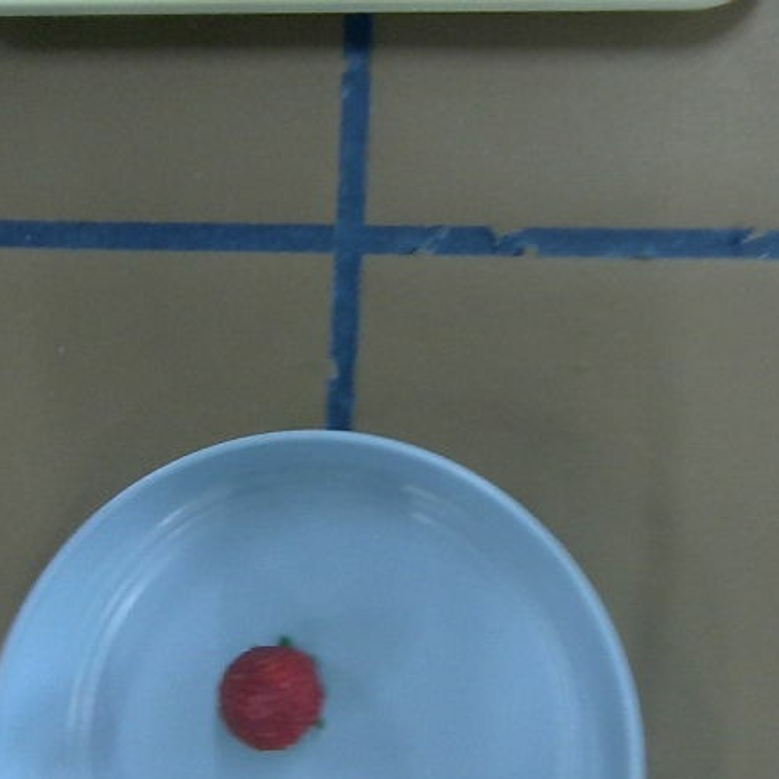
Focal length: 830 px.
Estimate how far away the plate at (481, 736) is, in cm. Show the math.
Physical size ≈ 18.8 cm
Edge pixels: (4, 646), (620, 646)
Apparent size = 620 - 4 = 616 px
Depth = focal length * physical size / apparent size = 830 * 18.8 / 616 = 25.3 cm
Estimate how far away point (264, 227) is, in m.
0.283
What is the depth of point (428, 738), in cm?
26.7
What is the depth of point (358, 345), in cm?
27.9
